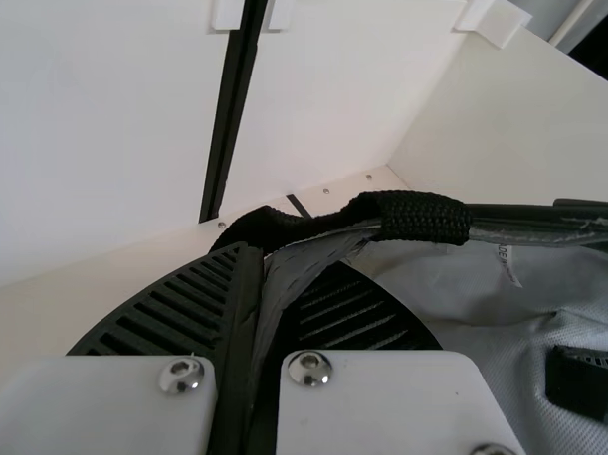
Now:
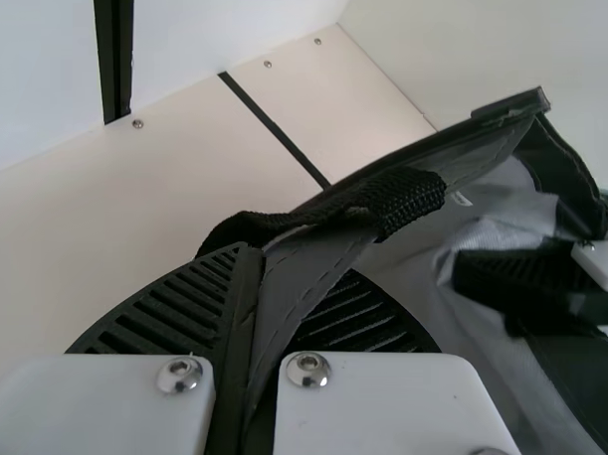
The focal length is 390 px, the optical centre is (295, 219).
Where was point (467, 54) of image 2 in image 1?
[492, 190]
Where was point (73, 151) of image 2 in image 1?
[173, 238]
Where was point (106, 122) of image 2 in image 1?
[200, 222]
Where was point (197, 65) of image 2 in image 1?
[271, 186]
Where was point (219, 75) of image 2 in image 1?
[287, 195]
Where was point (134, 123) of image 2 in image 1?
[219, 224]
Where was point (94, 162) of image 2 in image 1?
[186, 247]
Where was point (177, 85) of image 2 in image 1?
[255, 200]
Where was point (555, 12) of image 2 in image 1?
[560, 161]
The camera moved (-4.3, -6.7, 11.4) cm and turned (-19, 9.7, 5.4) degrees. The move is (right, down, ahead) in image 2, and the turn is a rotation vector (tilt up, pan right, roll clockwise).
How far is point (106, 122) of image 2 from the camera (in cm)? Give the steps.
Same point in image 1: (200, 222)
Lens distortion: small
Without the rotation = (200, 222) rotated by (19, -9.7, -5.4) degrees = (113, 98)
Parallax in y = 98 - 122 = -24 px
Pixels from centre = 98 - 219 = -121 px
Depth = (focal length * move down - pixels from centre * move ahead) / parallax = (390 * (-6.7) - (-121) * 11.4) / (-24) = (-2613 - (-1379.4)) / (-24) = -1233.6 / (-24) = 51.4 cm
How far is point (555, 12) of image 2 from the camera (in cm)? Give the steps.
Same point in image 1: (560, 161)
Lens distortion: small
Without the rotation = (560, 161) rotated by (19, -9.7, -5.4) degrees = (484, 6)
Parallax in x = 484 - 555 = -71 px
Pixels from centre = 484 - 295 = 189 px
Depth = (focal length * move right - pixels from centre * move ahead) / parallax = (390 * (-4.3) - 189 * 11.4) / (-71) = (-1677 - 2154.6) / (-71) = -3831.6 / (-71) = 54.0 cm
